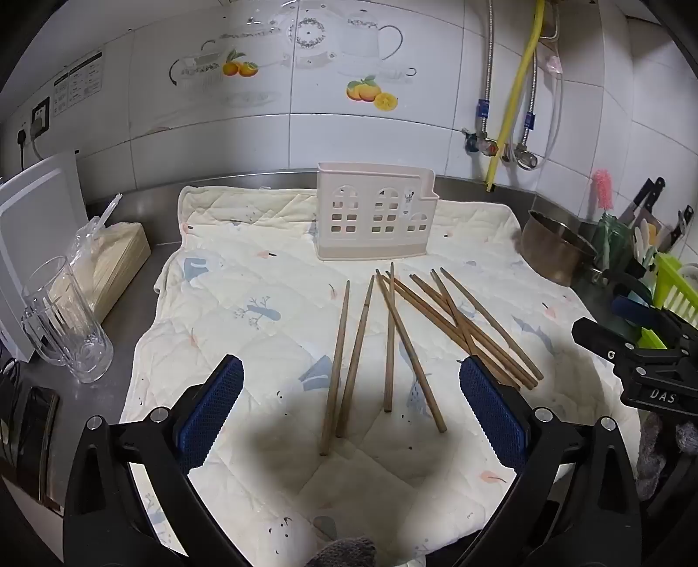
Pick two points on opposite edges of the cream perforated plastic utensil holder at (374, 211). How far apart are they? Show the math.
True span ≈ 15.6 cm
Edges: (376, 259), (378, 164)
Apparent span = √((378 − 376)² + (259 − 164)²) = 95 px
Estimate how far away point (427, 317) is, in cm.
33.1
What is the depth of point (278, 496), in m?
0.150
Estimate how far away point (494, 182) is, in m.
0.564
